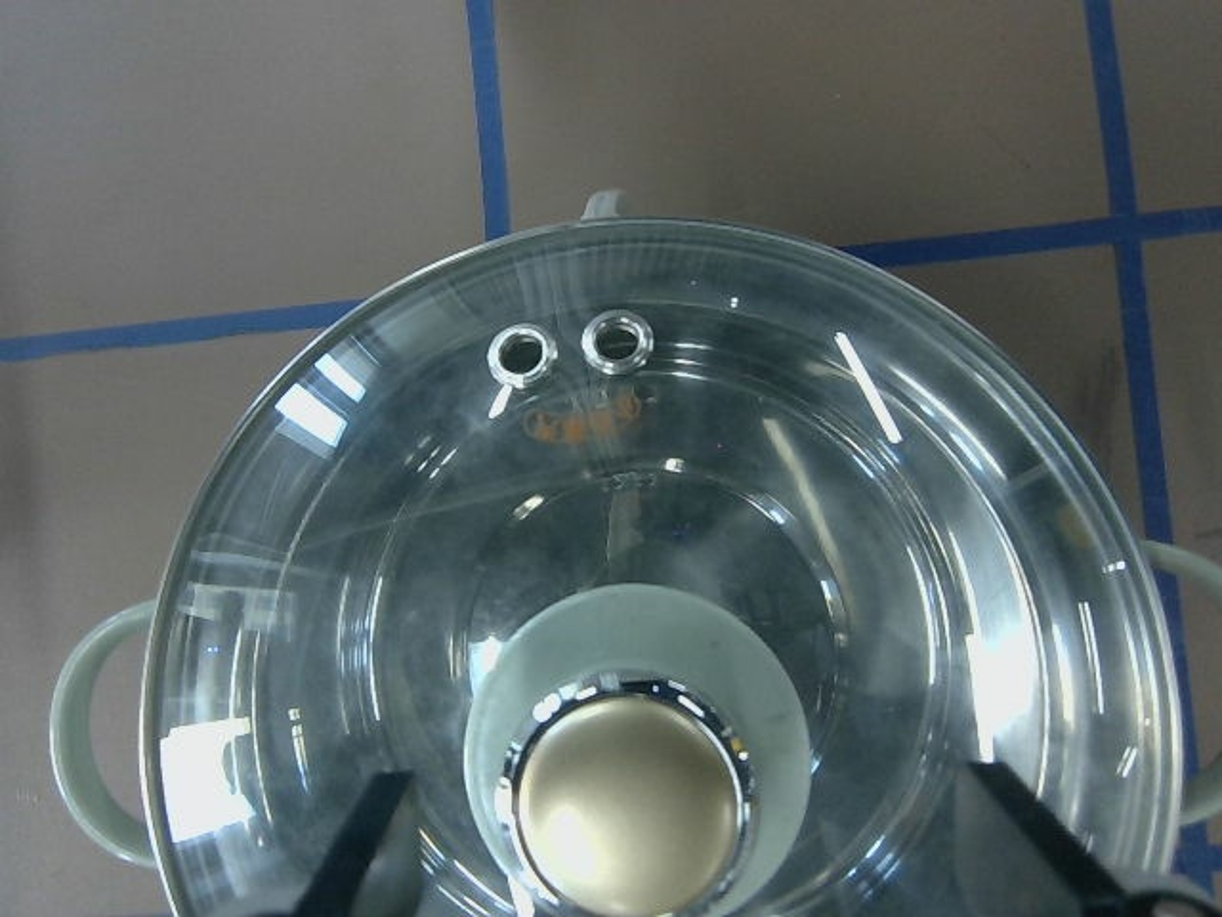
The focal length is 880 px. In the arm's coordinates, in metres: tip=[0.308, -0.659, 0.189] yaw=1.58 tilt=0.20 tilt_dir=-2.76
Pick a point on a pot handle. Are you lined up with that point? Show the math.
Pot handle: at (104, 820)
Where the gripper would land: (682, 784)
Gap right in the image ≈ -0.150 m
Gap up in the image ≈ -0.026 m
Image right, in the arm's axes = (cos(yaw), sin(yaw)) = (cos(1.58), sin(1.58)) = (-0.009, 1.000)
Image up, in the arm's axes = (-sin(yaw), cos(yaw)) = (-1.000, -0.009)
Move = gap right × image right + gap up × image up = -0.150 × (-0.009, 1.000) + (-0.026) × (-1.000, -0.009) = (0.027, -0.150) m
Goal = tip + move = (0.308, -0.659) + (0.027, -0.150) = (0.335, -0.809) m
Distance to move = √(0.027² + (-0.150)²) = 0.152 m
Lined up (within 0.02 m)? 0.152 ≥ 0.02, so no
